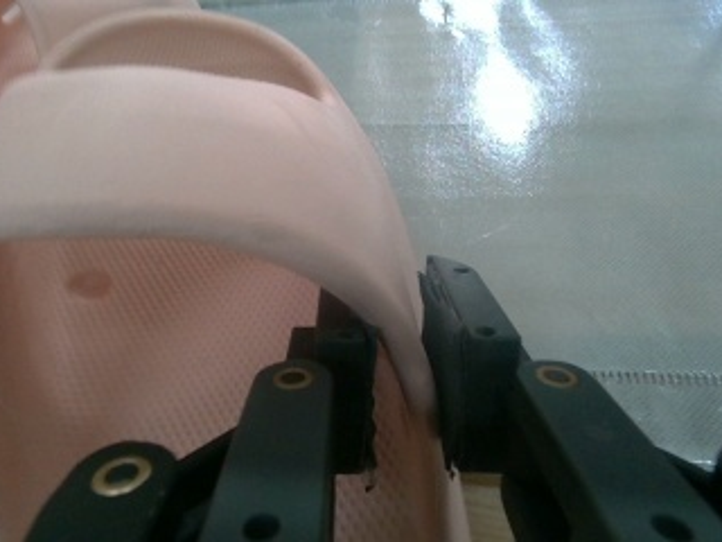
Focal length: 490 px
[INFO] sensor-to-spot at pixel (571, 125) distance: 7.9 in
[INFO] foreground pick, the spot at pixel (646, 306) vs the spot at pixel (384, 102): the spot at pixel (646, 306)
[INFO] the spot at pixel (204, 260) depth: 6.5 in
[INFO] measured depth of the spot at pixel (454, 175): 7.5 in
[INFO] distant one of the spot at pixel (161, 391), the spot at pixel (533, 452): the spot at pixel (161, 391)
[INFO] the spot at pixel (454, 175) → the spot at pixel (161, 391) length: 5.0 in
